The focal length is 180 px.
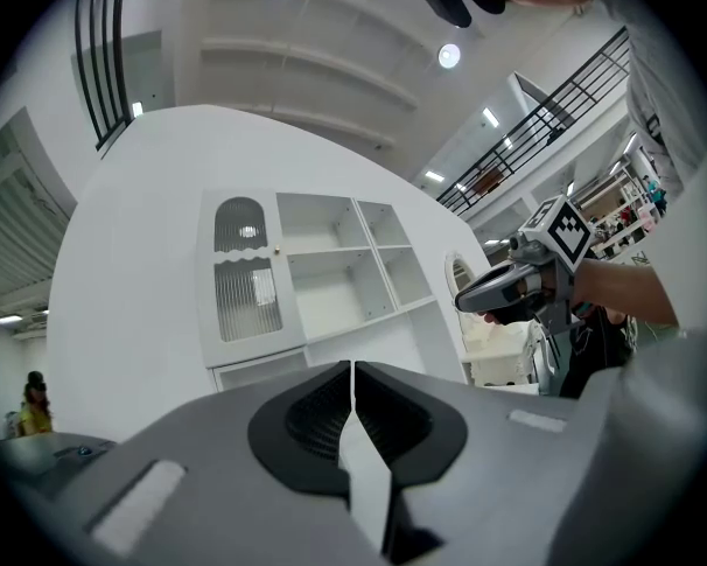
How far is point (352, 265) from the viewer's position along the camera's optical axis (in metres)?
0.92

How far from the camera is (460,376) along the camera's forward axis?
0.80 m

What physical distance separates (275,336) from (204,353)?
0.20m

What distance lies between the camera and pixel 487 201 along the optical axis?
3.19 m

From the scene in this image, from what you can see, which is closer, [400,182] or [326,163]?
[326,163]

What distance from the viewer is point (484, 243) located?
488.0cm

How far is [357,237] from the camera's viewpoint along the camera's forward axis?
2.855 ft

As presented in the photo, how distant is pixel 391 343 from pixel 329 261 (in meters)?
0.56

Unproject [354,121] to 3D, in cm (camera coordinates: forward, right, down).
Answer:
(332.8, 3.2, -386.4)

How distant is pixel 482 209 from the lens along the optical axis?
336.1cm

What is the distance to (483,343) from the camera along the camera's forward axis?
111.8 centimetres

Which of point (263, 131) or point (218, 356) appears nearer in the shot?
point (218, 356)

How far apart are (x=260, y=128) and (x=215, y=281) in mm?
1518

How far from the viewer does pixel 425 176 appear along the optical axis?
4.78m

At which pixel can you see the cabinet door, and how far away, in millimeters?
(246, 271), 502 millimeters

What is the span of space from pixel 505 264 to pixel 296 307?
525mm

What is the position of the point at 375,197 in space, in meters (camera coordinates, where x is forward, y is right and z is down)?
(1.356, 0.179, -0.701)

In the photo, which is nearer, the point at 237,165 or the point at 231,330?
the point at 231,330
